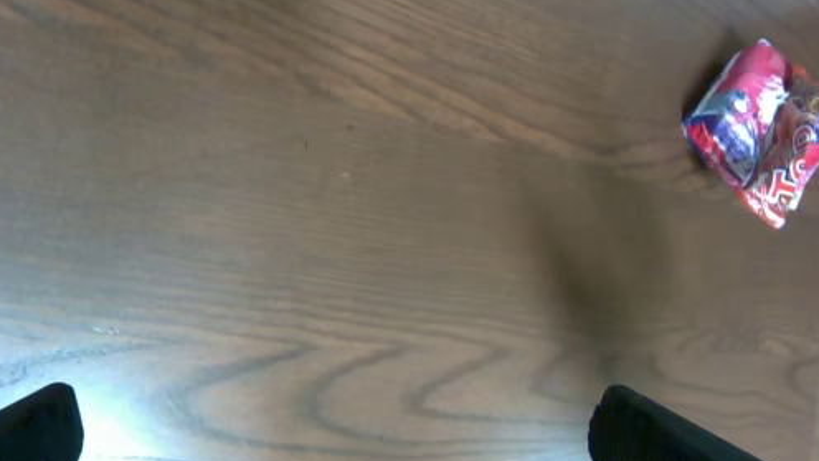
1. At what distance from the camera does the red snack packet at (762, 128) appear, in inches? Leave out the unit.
22
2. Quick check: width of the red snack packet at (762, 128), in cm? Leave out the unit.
13
